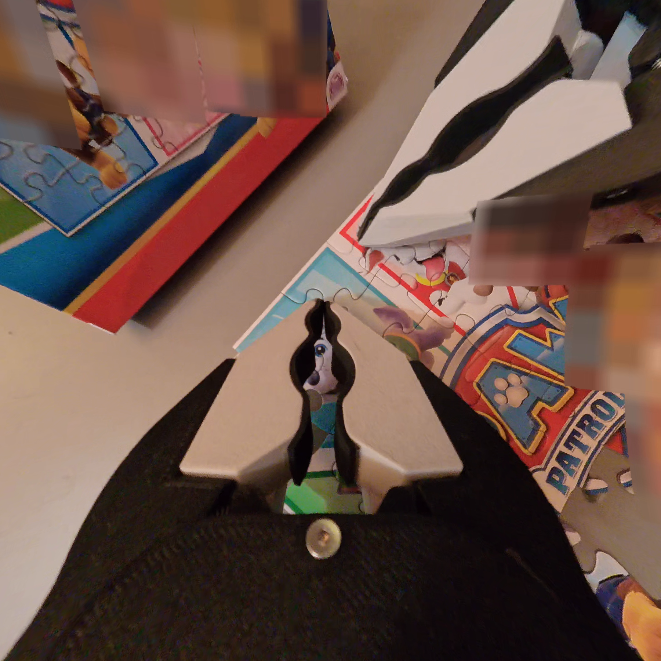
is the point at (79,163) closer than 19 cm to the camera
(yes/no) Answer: yes
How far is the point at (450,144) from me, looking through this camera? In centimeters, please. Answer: 11.9 cm
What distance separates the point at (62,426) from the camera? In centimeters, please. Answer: 15.0 cm
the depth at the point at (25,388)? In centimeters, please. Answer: 15.5 cm
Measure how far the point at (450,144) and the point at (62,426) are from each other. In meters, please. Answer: 0.224 m
